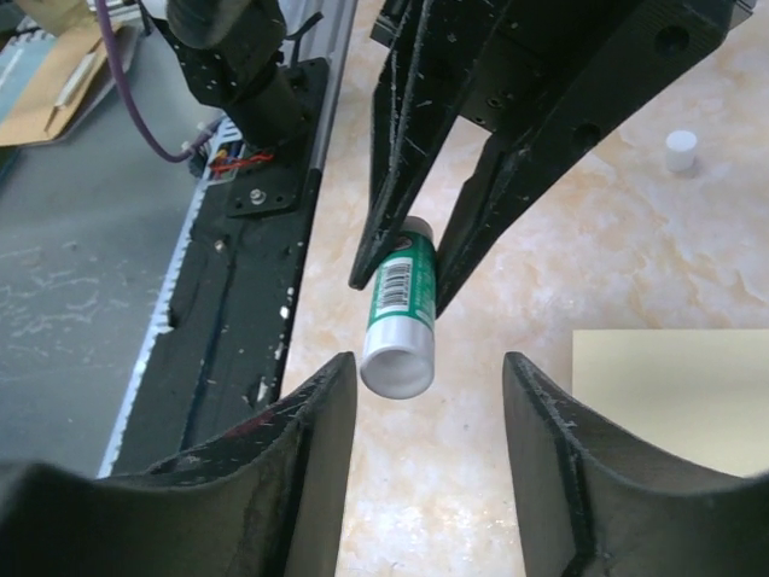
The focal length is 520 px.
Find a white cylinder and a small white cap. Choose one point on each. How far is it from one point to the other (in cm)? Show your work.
White cylinder: pixel (396, 368), depth ≈ 13.3 cm
Small white cap: pixel (680, 144), depth ≈ 35.3 cm
Offset across the image ≈ 21.0 cm
Depth offset = 35.3 - 13.3 = 22.0 cm
Total distance = √(offset across the image² + depth offset²) = √(21.0² + 22.0²) = 30.4 cm
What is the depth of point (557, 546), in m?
0.08
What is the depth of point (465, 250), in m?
0.16
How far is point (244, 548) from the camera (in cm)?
6.2
